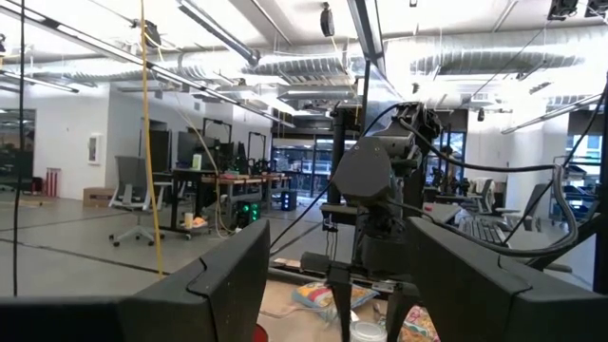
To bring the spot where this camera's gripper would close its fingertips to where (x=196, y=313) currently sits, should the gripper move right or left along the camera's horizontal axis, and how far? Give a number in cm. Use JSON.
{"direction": "left", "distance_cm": 2.9}

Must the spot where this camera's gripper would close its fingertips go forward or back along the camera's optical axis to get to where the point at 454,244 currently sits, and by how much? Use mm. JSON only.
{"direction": "back", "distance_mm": 28}

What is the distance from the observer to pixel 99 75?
16.826 feet

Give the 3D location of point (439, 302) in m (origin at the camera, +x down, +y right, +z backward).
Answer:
(0.035, 0.037, -0.084)

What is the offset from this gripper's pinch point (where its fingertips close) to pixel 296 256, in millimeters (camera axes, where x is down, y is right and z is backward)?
(928, -121, -3452)

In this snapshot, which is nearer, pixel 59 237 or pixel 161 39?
pixel 59 237

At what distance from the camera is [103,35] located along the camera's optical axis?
439.2 centimetres

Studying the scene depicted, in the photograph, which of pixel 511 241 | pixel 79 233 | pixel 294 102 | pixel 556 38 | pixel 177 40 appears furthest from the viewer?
pixel 294 102

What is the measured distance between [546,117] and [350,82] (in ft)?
10.18

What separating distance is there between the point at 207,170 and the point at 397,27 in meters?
3.13

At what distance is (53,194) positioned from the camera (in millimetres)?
5755

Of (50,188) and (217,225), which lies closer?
(217,225)

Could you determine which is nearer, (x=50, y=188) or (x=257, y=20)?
(x=257, y=20)

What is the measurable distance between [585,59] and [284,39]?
3.66m

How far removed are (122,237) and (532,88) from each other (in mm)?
6017

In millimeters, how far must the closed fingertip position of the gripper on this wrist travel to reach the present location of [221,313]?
54

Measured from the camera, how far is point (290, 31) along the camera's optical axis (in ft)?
13.43

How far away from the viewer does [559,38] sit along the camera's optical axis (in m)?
3.52

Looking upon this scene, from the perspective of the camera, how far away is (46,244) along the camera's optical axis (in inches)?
135.99

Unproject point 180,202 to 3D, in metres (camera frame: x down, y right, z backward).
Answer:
(0.416, -1.833, -4.452)

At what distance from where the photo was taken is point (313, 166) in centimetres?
538.7

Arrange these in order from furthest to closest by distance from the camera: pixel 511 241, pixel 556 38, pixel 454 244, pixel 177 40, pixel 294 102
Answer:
pixel 294 102 → pixel 177 40 → pixel 556 38 → pixel 511 241 → pixel 454 244

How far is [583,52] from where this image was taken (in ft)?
11.48

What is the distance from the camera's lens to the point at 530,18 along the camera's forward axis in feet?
11.34

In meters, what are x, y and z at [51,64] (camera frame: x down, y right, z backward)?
(-1.871, -4.330, -5.176)

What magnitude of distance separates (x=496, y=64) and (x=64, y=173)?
7.31 meters

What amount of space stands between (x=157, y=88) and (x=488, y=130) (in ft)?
18.72
